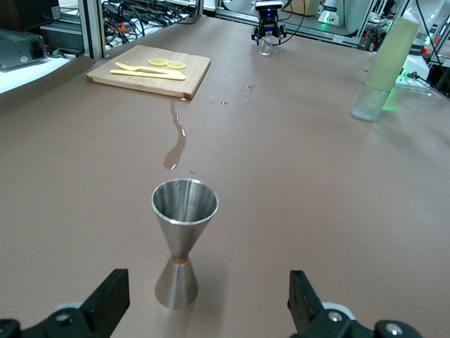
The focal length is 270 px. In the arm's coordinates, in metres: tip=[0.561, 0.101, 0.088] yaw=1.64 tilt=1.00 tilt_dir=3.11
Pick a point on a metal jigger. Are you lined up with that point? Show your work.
Metal jigger: at (185, 204)
Spot straight below the gripper: below the image
Error right in the image ≈ -0.022 m
Error up in the image ≈ 0.067 m
Image right, in the arm's axes = (cos(yaw), sin(yaw)) = (cos(1.64), sin(1.64)) = (-0.069, 0.998)
Image up, in the arm's axes = (-sin(yaw), cos(yaw)) = (-0.998, -0.069)
Move = error right × image right + error up × image up = -0.022 × (-0.069, 0.998) + 0.067 × (-0.998, -0.069) = (-0.065, -0.027) m
Goal = tip + move = (0.561, 0.101) + (-0.065, -0.027) = (0.496, 0.074) m
Length of the move = √((-0.065)² + (-0.027)²) = 0.070 m
Lined up (within 0.02 m)? 0.070 ≥ 0.02, so no
